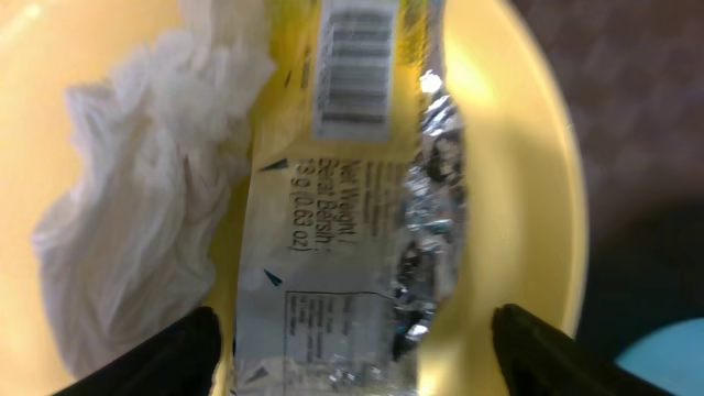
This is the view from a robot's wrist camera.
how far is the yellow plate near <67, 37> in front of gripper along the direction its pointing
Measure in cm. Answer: 4 centimeters
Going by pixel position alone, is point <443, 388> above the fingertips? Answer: No
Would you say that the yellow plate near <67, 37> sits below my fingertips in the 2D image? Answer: No
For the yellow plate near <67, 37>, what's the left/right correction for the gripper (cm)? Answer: Left: 8 centimeters
